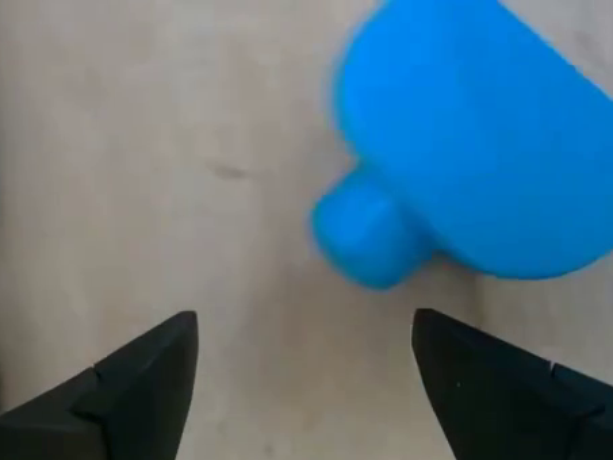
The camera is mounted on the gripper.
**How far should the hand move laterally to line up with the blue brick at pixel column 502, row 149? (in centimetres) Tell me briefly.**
It comes to 3.6 centimeters to the right.

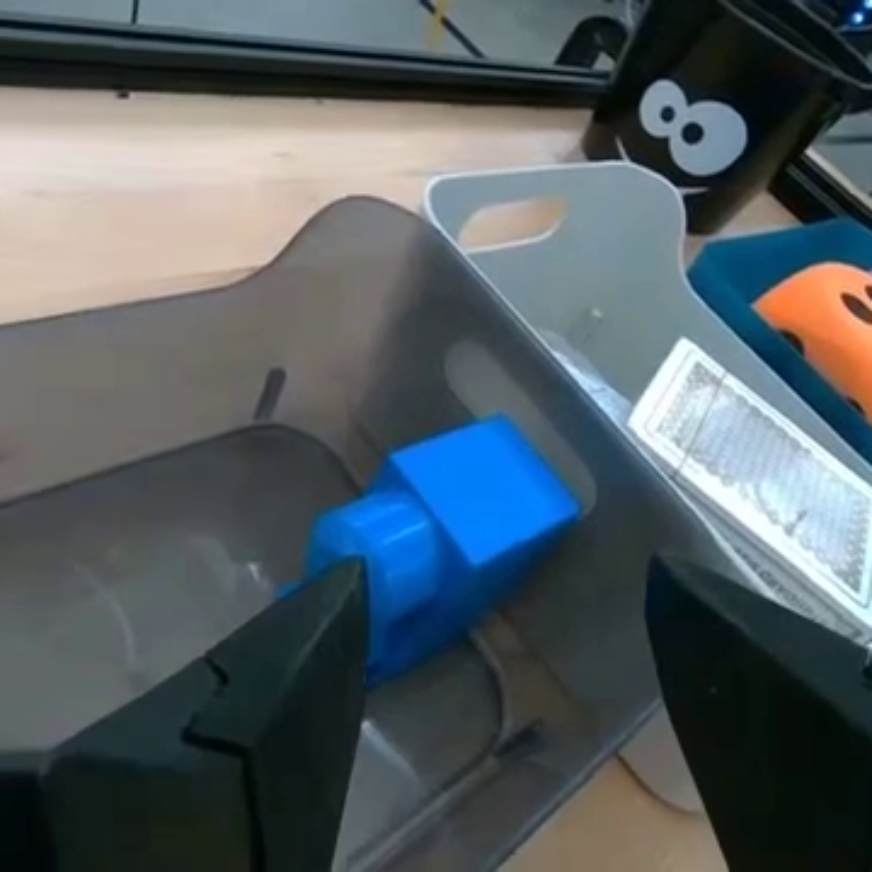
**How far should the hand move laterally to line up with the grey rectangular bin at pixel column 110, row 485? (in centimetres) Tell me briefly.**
It comes to 10.0 centimeters to the left.

